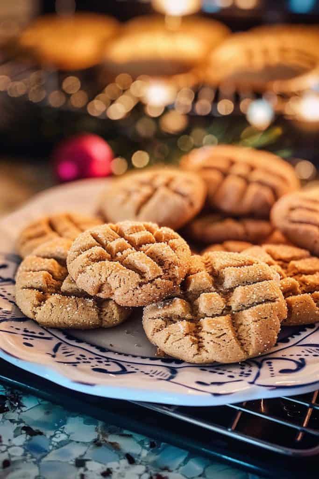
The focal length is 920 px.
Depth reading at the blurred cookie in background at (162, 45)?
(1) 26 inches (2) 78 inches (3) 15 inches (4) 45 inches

(1) 26 inches

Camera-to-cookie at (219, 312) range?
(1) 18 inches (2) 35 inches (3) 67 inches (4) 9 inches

(1) 18 inches

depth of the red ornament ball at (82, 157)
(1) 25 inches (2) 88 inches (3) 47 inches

(1) 25 inches

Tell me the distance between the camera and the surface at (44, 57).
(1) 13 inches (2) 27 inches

(2) 27 inches

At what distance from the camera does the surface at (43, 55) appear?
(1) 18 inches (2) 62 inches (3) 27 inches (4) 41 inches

(3) 27 inches

